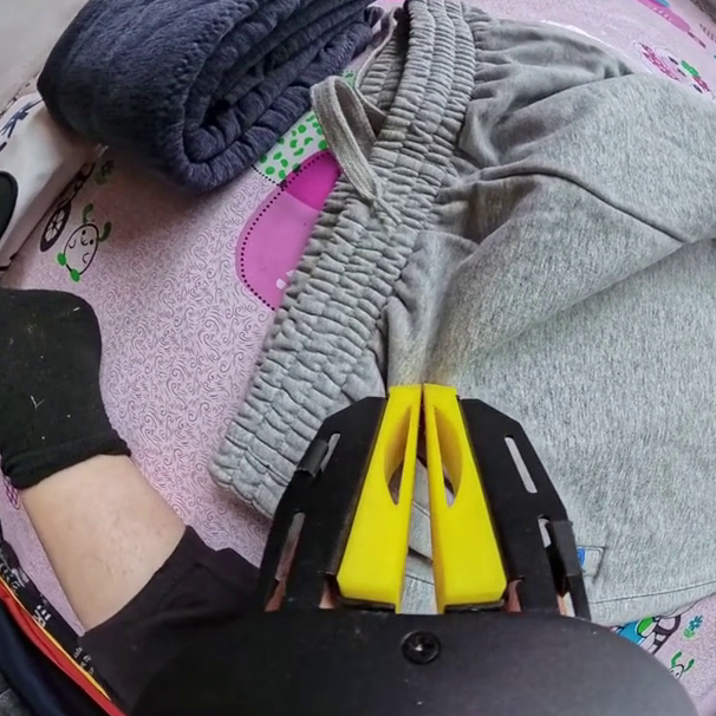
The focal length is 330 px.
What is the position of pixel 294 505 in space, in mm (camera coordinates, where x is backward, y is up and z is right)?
(-77, -36, -17)

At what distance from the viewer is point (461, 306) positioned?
0.14 meters

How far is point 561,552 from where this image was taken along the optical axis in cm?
5.6

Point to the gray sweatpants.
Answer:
(597, 292)

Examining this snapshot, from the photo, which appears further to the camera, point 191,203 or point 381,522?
point 191,203

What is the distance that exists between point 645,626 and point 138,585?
30.4 centimetres

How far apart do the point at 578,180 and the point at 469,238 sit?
5.9 centimetres

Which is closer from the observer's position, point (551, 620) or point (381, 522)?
point (551, 620)

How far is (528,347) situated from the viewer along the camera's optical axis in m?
0.14

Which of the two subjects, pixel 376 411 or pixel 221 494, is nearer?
pixel 376 411

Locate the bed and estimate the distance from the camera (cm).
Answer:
(181, 316), 17.9 cm

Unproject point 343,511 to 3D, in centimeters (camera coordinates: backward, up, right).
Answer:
(-7.4, -3.6, -0.4)

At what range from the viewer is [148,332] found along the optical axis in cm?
18.2

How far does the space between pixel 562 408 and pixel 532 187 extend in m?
0.10

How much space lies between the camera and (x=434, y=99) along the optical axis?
0.15 metres

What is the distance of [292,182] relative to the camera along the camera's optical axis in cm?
18.1

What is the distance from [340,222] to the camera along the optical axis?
153 millimetres

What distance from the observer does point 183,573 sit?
4.93 inches

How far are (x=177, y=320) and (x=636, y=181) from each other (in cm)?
25.7
